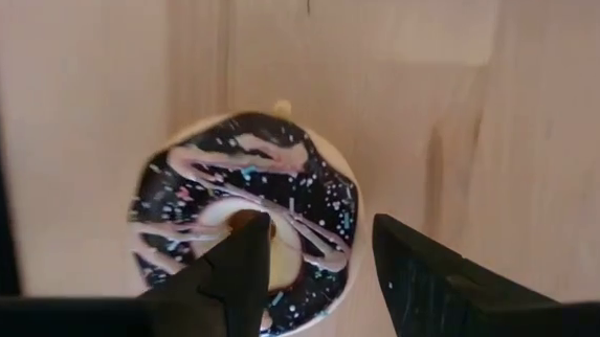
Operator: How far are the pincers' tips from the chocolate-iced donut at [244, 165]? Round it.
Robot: Roughly 3 centimeters.
